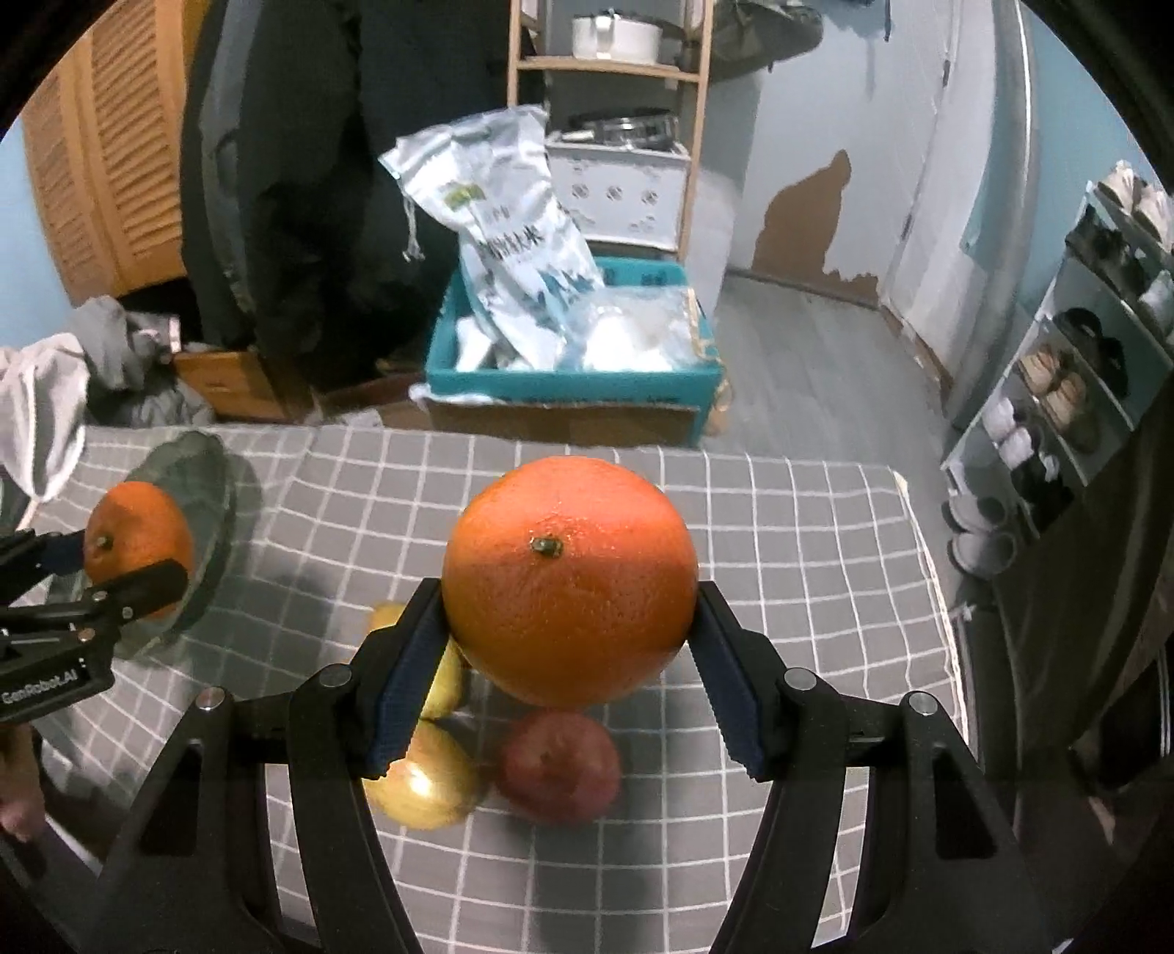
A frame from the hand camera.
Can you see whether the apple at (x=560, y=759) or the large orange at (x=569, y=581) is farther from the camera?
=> apple
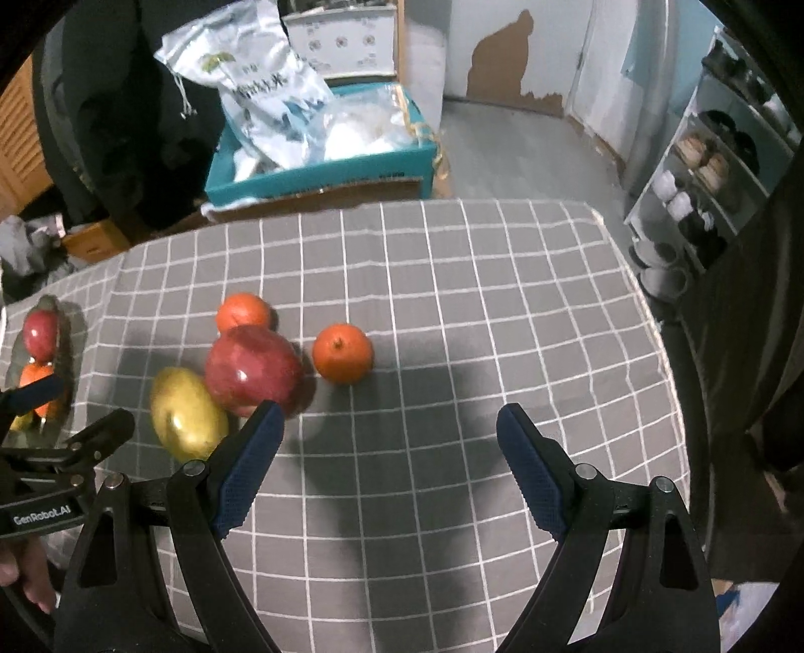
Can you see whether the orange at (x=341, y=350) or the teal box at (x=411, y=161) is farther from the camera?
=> teal box
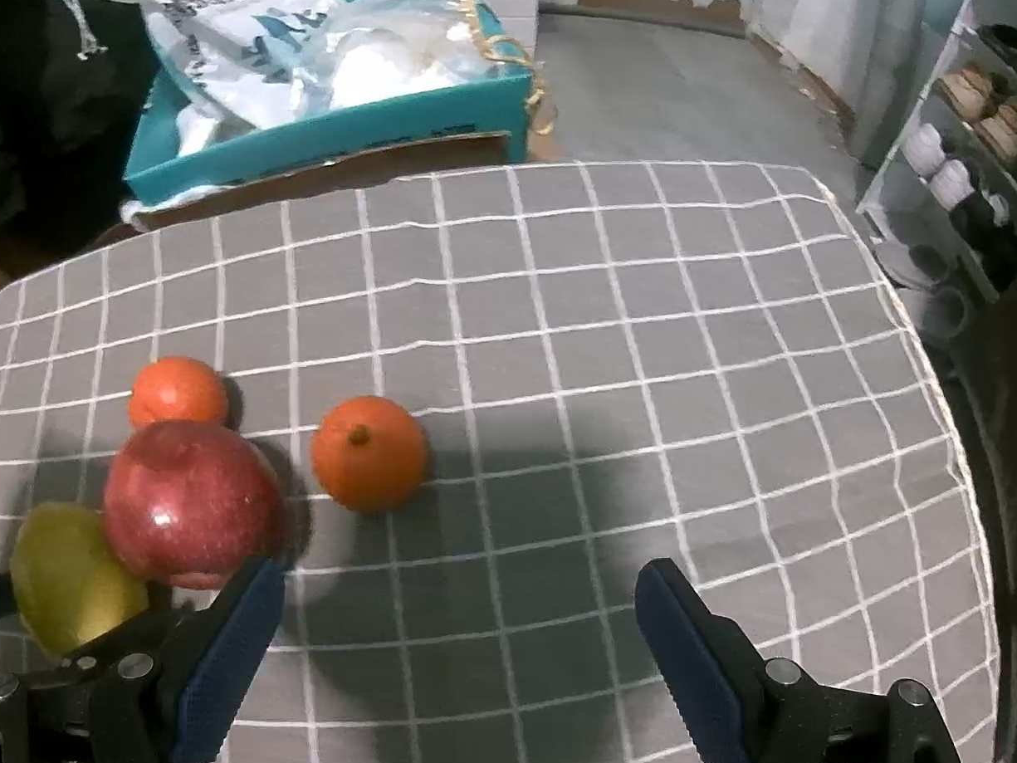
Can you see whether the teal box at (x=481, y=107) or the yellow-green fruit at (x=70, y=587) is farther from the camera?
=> teal box
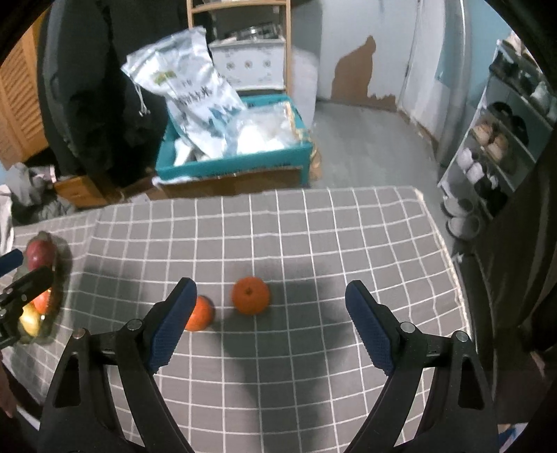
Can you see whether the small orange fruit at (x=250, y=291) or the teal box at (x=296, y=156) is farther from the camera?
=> teal box
